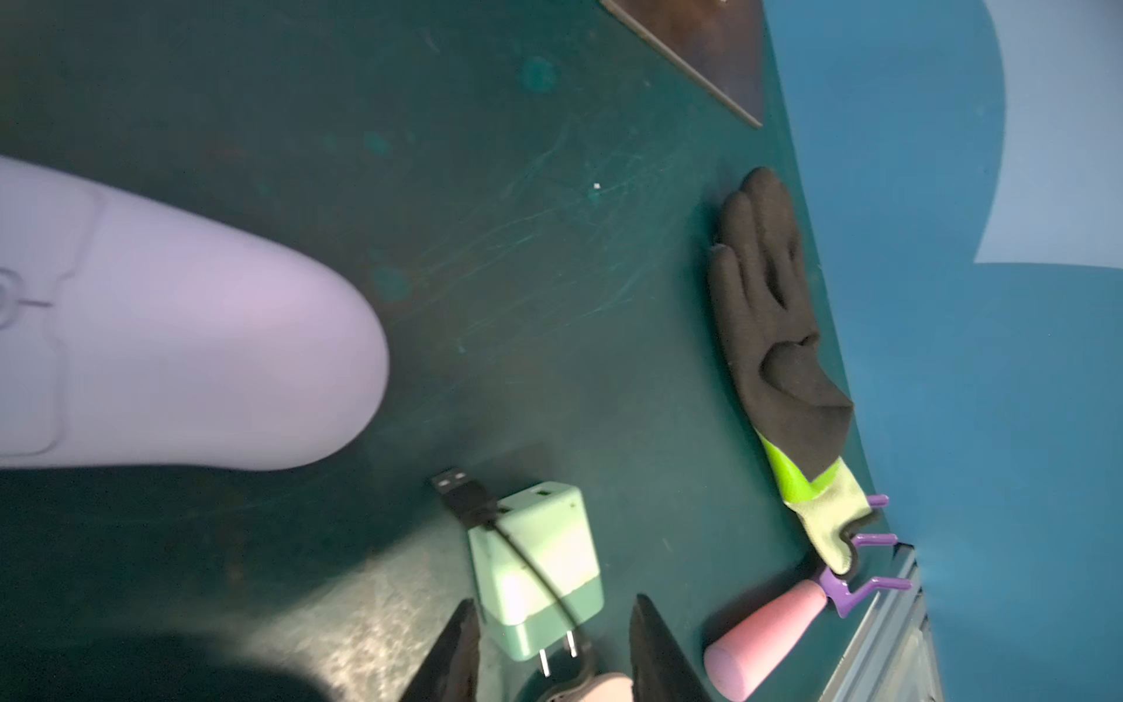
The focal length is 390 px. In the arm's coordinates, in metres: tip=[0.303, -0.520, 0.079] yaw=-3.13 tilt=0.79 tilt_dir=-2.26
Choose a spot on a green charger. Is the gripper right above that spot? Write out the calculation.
Green charger: at (544, 518)
Going straight down, the gripper lands at: (477, 550)
Offset right in the image: about 0.022 m
Offset up in the image: about 0.009 m
Image right, in the arm's axes = (cos(yaw), sin(yaw)) = (cos(-3.13), sin(-3.13)) = (-1.000, -0.012)
Image up, in the arm's axes = (-sin(yaw), cos(yaw)) = (0.012, -1.000)
Move = offset right * image right + offset up * image up = 0.022 * (-1.000, -0.012) + 0.009 * (0.012, -1.000) = (-0.022, -0.009) m
Target = tip + move = (0.303, -0.520) + (-0.022, -0.009) = (0.281, -0.529) m
Distance to move = sqrt((-0.022)^2 + (-0.009)^2) = 0.024 m
Lined up (within 0.02 m)? 0.024 >= 0.02, so no
